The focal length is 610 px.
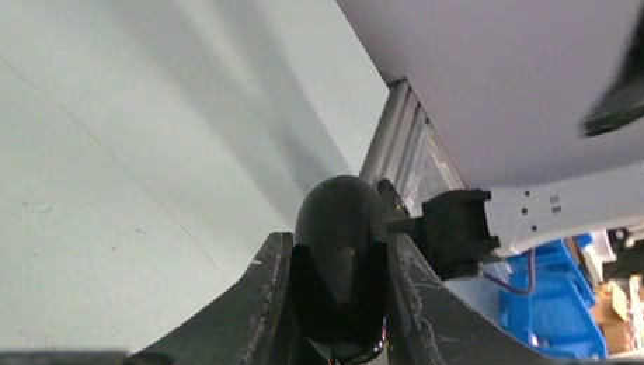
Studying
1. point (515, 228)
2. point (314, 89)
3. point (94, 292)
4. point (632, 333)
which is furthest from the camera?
point (632, 333)

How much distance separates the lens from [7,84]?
37.8 centimetres

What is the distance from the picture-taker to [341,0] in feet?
2.731

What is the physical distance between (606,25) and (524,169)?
0.264 m

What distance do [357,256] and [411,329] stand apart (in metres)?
0.047

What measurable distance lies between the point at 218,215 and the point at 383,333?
365 mm

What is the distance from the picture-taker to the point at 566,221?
0.546 metres

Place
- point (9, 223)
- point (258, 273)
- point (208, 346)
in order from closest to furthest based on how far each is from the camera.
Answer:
point (208, 346)
point (258, 273)
point (9, 223)

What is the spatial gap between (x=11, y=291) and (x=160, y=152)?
15.4cm

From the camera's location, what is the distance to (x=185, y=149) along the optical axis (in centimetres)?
49.1

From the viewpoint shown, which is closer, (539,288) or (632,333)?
(539,288)

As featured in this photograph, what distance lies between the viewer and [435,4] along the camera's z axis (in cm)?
80.0

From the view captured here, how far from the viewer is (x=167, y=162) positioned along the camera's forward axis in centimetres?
47.2

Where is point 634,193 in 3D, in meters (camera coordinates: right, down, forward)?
(0.278, 0.009, 0.521)

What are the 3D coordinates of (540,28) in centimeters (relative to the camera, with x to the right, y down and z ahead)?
(29.1, -20.4, 78.2)

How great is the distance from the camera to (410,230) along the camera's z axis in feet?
2.139

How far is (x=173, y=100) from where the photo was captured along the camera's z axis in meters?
0.492

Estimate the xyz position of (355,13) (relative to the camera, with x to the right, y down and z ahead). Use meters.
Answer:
(0.048, -0.237, 0.840)

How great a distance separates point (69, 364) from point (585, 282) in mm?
1143

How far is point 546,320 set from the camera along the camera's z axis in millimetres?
1006

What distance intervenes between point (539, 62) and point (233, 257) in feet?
1.757

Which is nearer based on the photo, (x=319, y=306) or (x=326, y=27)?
(x=319, y=306)

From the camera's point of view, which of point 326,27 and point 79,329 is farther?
point 326,27
